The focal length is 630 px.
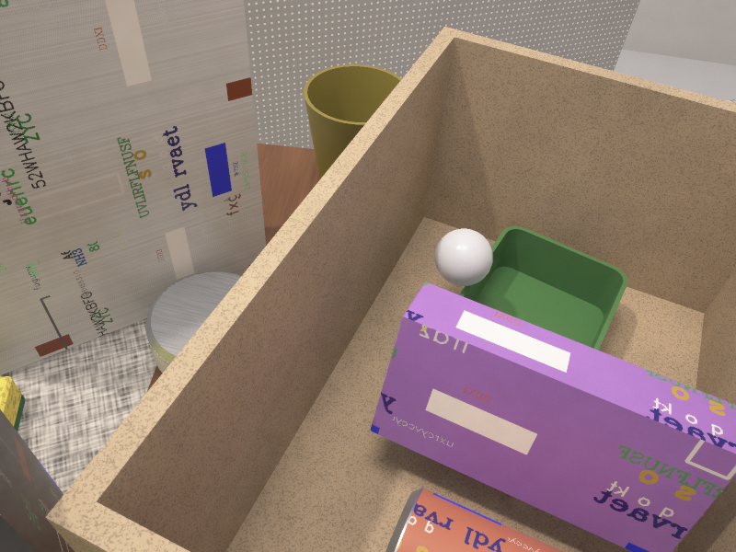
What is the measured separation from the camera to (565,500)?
1.097ft

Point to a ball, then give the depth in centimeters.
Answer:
(463, 257), 41.5 centimeters

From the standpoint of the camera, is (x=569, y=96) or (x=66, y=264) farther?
(x=569, y=96)

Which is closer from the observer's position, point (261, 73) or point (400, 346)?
point (400, 346)

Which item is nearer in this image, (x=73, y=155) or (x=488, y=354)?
(x=488, y=354)

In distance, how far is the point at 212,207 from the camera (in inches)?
16.85

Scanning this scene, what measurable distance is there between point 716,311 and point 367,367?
264 millimetres

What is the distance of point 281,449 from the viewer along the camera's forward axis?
390 mm

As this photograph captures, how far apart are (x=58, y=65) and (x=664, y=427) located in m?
0.34

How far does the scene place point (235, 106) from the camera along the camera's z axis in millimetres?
383

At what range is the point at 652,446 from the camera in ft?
0.97

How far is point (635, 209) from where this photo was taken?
460 millimetres

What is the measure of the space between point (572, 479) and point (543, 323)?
0.554 feet

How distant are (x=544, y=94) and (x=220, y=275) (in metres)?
0.26

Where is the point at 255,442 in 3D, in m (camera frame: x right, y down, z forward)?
(-0.060, 0.090, 0.337)

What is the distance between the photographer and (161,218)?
0.41 meters

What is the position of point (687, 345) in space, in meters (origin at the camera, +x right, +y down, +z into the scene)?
(0.242, 0.052, 0.474)

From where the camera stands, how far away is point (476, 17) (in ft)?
2.72
